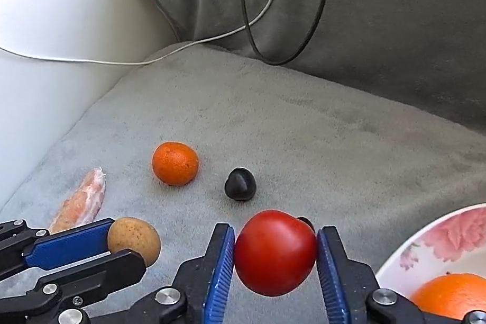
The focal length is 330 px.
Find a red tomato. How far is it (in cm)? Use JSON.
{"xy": [276, 246], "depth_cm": 11.2}
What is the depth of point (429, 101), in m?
0.263
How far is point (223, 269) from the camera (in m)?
0.097
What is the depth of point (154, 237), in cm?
15.4
